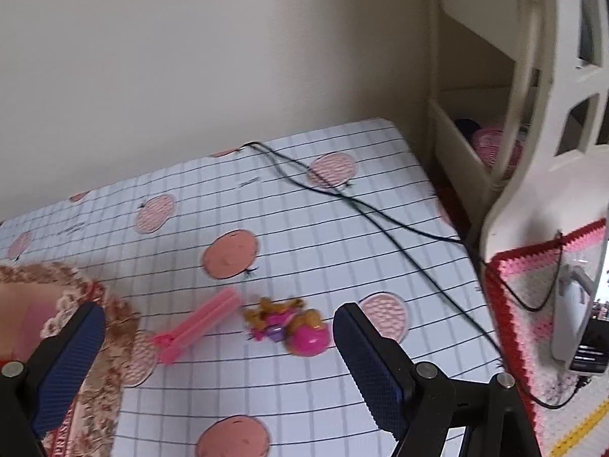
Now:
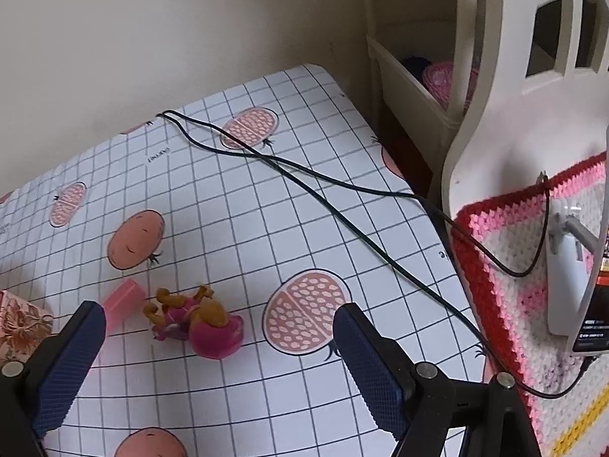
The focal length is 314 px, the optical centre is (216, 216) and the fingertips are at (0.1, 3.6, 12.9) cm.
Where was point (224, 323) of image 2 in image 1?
[321, 327]
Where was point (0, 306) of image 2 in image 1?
[102, 300]
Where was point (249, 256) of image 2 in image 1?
[333, 277]
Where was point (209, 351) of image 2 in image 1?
[307, 348]
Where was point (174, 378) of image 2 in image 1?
[265, 373]
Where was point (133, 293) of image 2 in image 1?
[233, 299]
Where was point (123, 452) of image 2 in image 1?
[207, 437]
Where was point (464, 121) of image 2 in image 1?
[505, 189]
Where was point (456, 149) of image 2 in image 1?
[496, 209]
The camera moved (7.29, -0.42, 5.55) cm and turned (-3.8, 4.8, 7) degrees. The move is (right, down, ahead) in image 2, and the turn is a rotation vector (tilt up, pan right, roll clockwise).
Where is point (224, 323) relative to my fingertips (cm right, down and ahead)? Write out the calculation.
Match in image 1: (321, 327)
Lens distortion: too large to triangulate
Depth by eye ≈ 20.2 cm
Right of the camera ≈ 0.5 cm
Down from the camera ≈ 7.1 cm
From the fingertips = (right, down, depth) - fingertips = (0.5, 7.1, 20.2) - (0.1, 3.6, 12.9) = (0.4, 3.5, 7.3) cm
Would the fingertips close on that exact spot? no
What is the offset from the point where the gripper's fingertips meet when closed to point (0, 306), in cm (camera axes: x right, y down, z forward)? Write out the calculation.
Match in image 1: (102, 300)
Lens distortion: too large to triangulate
Depth by eye ≈ 23.2 cm
Right of the camera ≈ -20.1 cm
Down from the camera ≈ 8.4 cm
From the fingertips = (right, down, depth) - fingertips = (-20.1, 8.4, 23.2) - (0.1, 3.6, 12.9) = (-20.2, 4.8, 10.3) cm
Would the fingertips close on that exact spot? no
